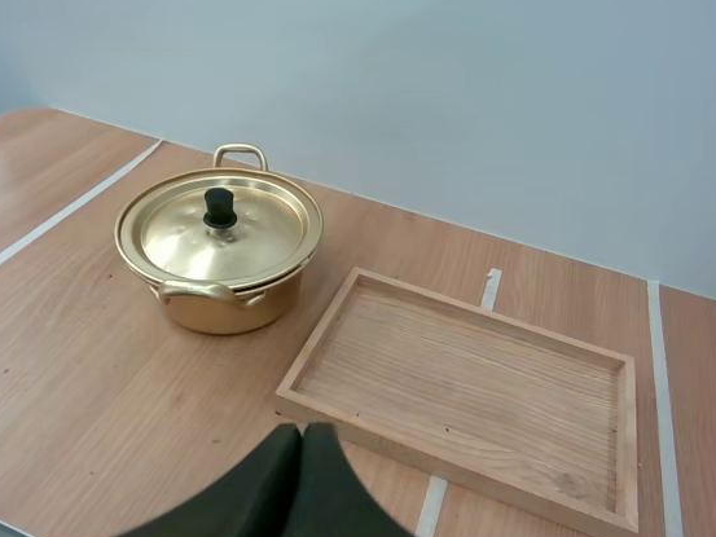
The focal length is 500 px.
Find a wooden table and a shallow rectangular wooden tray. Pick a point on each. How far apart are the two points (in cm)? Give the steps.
Wooden table: pixel (75, 370), depth ≈ 39.5 cm
Shallow rectangular wooden tray: pixel (462, 384), depth ≈ 41.0 cm
Gap in the image plane ≈ 30.9 cm
Depth gap = 41.0 - 39.5 = 1.5 cm
Distance = √(gap in the image plane² + depth gap²) = √(30.9² + 1.5²) = 30.9 cm
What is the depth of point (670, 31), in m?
0.391
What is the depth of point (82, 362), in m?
0.400
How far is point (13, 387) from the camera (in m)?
0.378
